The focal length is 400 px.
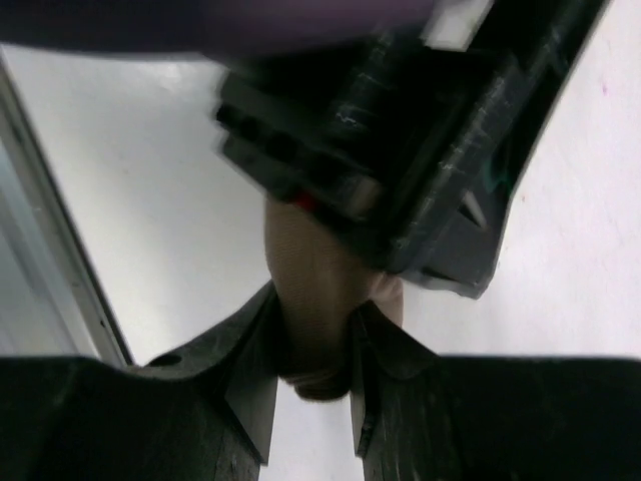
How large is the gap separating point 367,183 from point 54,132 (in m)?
0.178

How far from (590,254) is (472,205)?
157mm

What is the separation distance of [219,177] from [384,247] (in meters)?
0.136

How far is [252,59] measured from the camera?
0.089 m

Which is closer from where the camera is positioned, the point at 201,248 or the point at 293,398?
the point at 201,248

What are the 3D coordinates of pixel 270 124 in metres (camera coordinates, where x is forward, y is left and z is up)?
(0.099, 0.015, 0.029)

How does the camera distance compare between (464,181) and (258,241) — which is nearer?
(464,181)

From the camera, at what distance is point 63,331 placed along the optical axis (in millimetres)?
214

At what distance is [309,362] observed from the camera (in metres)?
0.119

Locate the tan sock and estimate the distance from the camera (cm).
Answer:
[310,291], 11.5 cm

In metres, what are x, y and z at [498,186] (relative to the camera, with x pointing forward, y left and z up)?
(0.123, -0.053, 0.016)

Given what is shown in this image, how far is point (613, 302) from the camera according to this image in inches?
9.48

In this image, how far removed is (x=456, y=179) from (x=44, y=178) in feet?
0.658

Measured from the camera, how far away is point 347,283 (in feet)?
0.379

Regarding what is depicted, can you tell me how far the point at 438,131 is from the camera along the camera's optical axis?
8.3 cm

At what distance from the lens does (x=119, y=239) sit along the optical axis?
0.205m

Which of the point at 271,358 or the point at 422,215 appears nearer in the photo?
the point at 422,215

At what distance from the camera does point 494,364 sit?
1.34 inches
